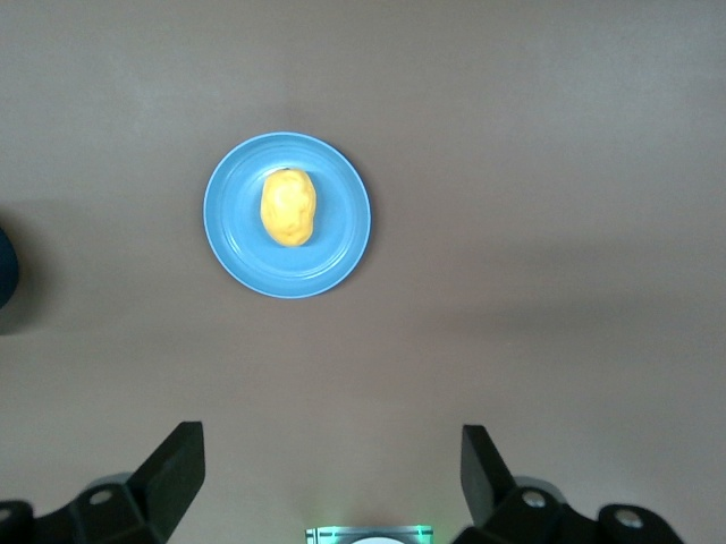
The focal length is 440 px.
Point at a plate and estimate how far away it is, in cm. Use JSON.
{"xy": [278, 271], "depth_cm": 55.5}
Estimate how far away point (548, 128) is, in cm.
51.8
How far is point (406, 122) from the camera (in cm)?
51.8
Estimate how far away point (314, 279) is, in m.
0.55
